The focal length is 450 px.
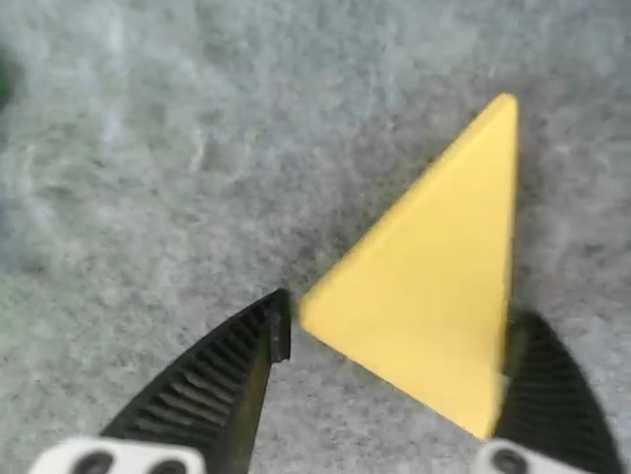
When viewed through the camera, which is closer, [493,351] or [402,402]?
[493,351]

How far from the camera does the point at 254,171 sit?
103mm

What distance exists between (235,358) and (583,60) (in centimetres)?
9.2

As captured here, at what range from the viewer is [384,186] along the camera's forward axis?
0.10 metres

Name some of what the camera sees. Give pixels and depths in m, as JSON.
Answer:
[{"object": "yellow triangle", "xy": [435, 268], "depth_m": 0.101}]

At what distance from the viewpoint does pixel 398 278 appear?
0.10 m

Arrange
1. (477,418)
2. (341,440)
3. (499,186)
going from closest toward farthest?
(499,186), (477,418), (341,440)

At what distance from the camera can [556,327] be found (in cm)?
11.6

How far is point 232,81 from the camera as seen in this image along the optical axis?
94mm

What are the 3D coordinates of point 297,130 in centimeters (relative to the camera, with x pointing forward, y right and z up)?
(9.7, -0.3, 2.2)

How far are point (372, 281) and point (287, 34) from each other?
0.06 meters

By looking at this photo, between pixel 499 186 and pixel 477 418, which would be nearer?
pixel 499 186

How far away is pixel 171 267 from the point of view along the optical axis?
0.387 ft

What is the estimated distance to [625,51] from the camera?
84 mm

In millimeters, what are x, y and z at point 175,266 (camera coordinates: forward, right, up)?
(118, -35, -9)

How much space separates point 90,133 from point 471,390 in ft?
0.37

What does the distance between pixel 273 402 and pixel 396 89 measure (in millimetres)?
98

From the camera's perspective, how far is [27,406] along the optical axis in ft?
0.49
